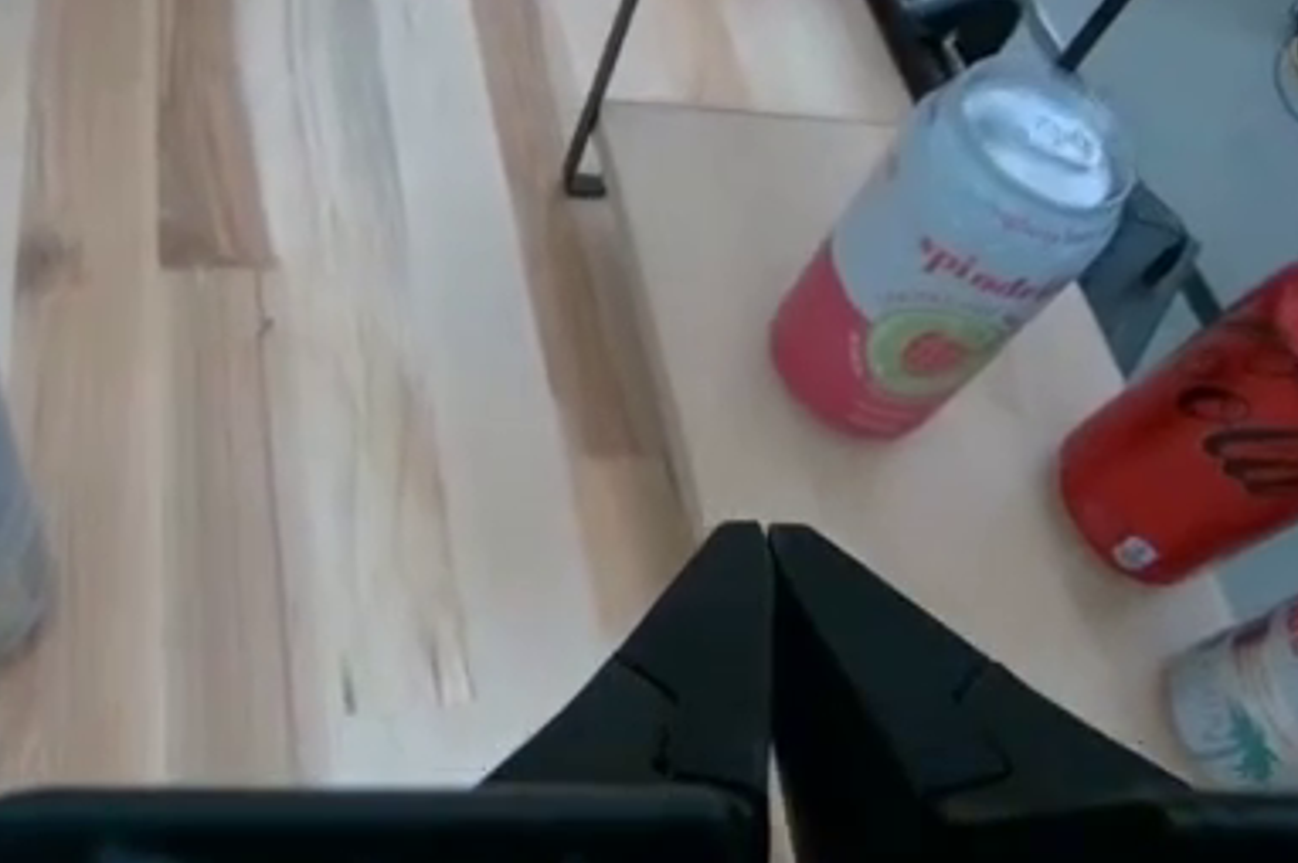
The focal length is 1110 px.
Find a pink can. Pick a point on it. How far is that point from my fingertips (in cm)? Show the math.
Where the fingertips would meet: at (768, 570), depth ≈ 10.9 cm
Pink can: at (976, 222), depth ≈ 30.0 cm
Forward = object depth - fingertip depth = 30.0 - 10.9 = 19.1 cm
Right of the fingertips ≈ 7.5 cm
Down from the fingertips ≈ -6.2 cm
Total distance = √(forward² + right² + down²) = √(19.1² + 7.5² + (-6.2)²) = 21.4 cm
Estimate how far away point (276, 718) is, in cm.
31.6
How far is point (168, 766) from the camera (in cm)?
30.1
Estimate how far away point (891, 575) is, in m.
0.350
